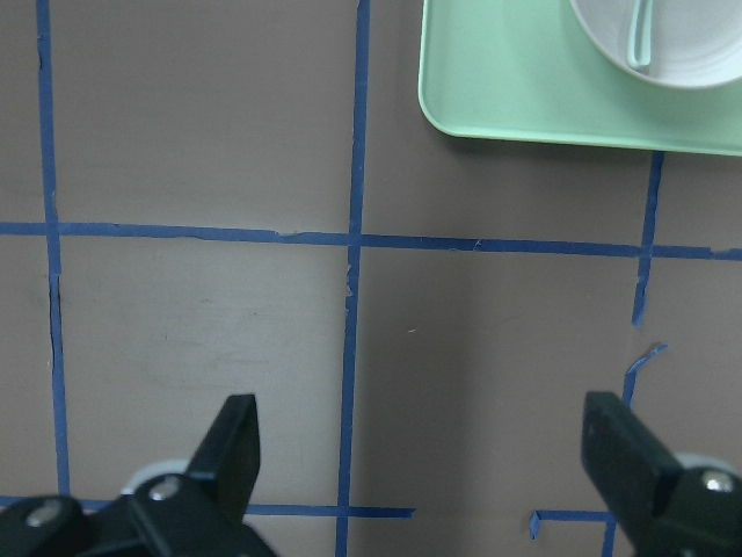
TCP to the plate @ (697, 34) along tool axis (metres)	0.306
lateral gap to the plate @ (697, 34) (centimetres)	22.8 to the right
